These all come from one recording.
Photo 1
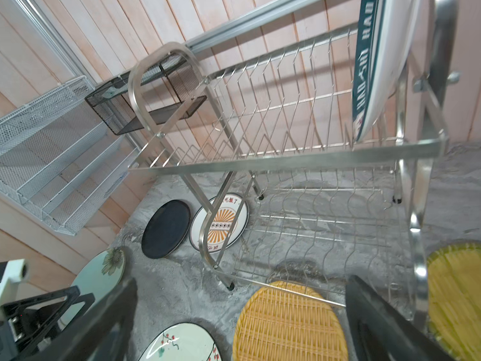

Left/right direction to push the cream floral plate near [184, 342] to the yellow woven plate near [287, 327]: right.
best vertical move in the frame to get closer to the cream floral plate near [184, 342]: down
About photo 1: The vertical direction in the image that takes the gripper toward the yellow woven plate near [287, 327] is down.
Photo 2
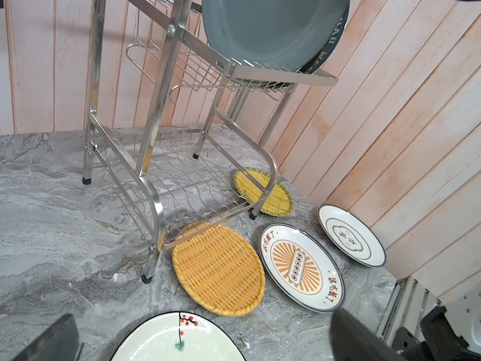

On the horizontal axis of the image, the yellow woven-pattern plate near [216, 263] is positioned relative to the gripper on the right.
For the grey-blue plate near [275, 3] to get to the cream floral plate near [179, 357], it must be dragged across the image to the left.
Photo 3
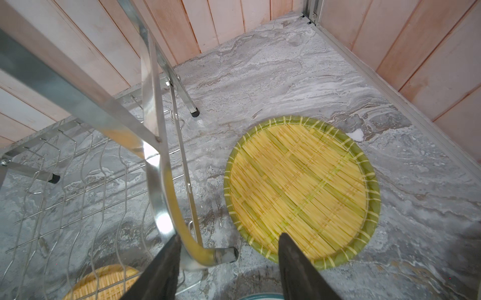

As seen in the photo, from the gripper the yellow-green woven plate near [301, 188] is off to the right.
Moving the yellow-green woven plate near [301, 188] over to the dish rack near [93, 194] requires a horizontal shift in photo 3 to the left.
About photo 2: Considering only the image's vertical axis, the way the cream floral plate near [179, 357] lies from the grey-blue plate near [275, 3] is down.
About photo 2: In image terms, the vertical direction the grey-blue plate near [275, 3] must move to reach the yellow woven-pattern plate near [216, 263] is down.
